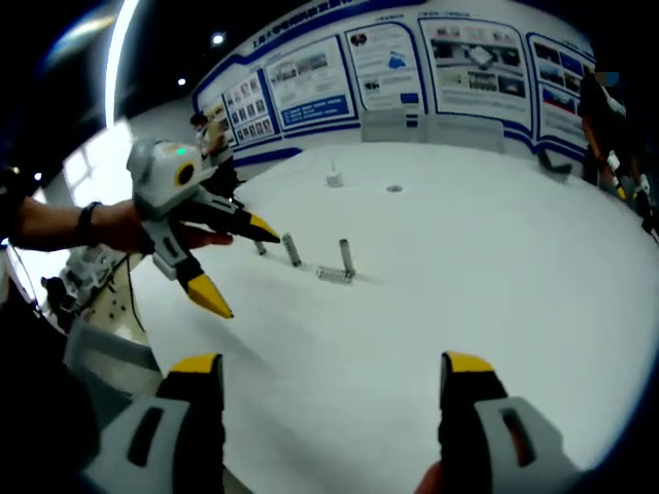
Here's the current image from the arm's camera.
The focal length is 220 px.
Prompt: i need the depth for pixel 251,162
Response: 3.28 m.

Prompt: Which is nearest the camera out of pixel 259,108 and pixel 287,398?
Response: Pixel 287,398.

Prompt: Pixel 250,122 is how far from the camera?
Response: 2.71 m.

